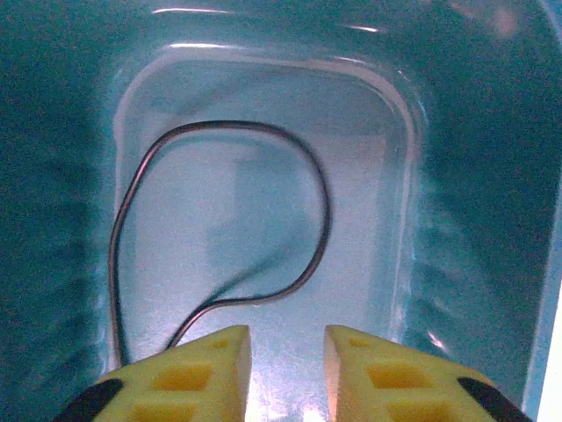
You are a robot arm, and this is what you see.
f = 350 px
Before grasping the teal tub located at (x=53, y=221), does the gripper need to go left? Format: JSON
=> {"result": true}
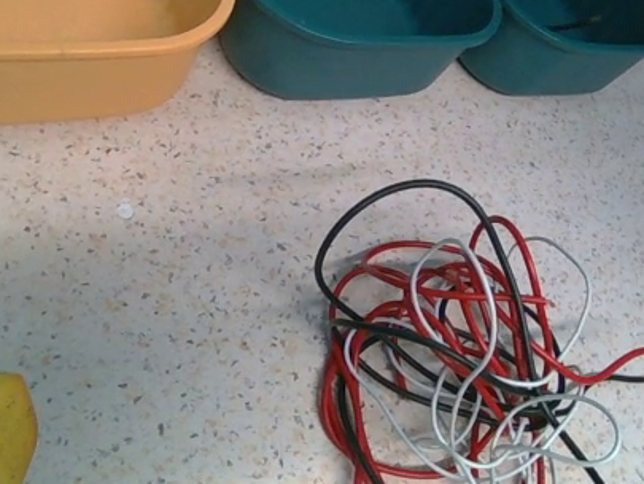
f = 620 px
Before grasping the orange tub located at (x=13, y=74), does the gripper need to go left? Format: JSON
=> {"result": true}
